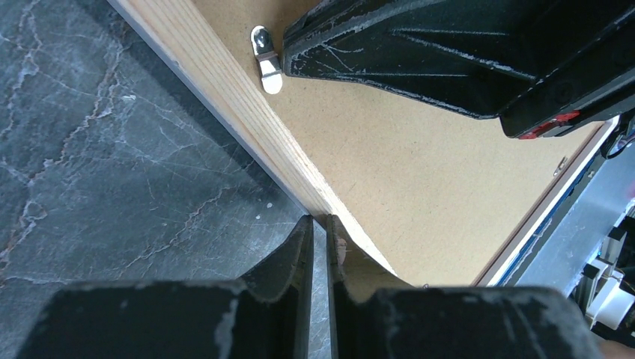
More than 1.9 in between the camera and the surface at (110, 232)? Yes.
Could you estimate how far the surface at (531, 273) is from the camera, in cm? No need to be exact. ~47 cm.
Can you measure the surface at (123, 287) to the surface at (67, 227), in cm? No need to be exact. ~10 cm.
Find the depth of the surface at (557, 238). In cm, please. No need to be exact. ~48 cm.
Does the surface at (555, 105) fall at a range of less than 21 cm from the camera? Yes.
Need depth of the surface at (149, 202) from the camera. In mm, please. ~119 mm.
